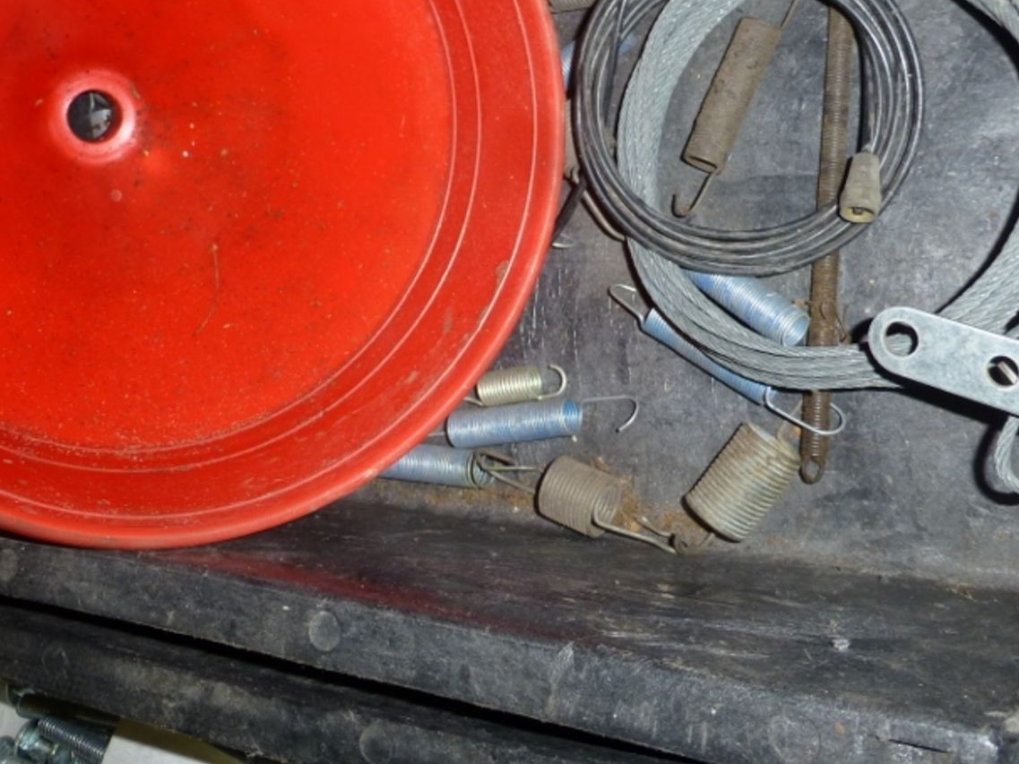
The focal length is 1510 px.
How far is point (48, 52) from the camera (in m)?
0.690
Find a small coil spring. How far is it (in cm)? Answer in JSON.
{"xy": [524, 422], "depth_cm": 76.8}
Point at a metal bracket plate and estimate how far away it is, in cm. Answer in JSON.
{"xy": [992, 370], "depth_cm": 62.8}
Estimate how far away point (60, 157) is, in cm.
69.8
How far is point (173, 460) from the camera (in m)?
0.675
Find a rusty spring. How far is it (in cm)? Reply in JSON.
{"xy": [590, 502], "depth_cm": 72.9}
